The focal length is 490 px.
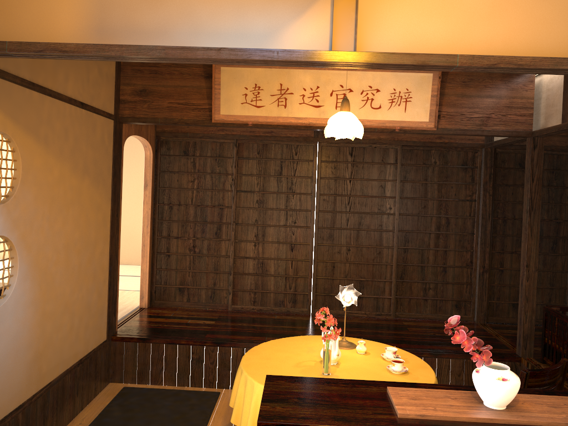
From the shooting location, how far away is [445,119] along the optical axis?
447 centimetres

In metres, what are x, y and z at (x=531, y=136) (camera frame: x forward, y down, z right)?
(4.43, -0.56, 2.23)

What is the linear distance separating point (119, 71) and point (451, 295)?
4.31m

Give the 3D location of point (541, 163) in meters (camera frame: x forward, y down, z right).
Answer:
(4.43, -0.31, 2.32)

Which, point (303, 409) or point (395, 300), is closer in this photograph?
point (303, 409)

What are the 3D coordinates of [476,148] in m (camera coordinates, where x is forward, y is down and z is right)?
(5.64, -0.58, 2.21)

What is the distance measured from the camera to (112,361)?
4.61 m

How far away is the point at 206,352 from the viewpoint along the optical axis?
458 cm

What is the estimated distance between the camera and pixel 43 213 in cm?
332

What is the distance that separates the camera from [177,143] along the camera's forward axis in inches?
228

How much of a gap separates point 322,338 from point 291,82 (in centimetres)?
232

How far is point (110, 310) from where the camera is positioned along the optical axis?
4.56 m

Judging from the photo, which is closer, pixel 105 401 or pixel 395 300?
pixel 105 401

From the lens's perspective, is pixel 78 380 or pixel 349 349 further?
pixel 78 380

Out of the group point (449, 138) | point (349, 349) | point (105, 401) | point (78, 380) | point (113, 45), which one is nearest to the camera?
point (113, 45)

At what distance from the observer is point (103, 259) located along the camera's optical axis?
14.3ft

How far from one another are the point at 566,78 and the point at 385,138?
6.79 feet

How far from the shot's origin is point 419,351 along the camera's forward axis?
4.50 m

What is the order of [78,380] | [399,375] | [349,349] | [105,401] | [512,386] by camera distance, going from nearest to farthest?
[512,386] < [399,375] < [349,349] < [78,380] < [105,401]

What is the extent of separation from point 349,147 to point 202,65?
78.5 inches

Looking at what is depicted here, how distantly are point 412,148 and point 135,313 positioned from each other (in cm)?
366

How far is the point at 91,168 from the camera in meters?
4.03

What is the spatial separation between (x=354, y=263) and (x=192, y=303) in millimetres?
1959
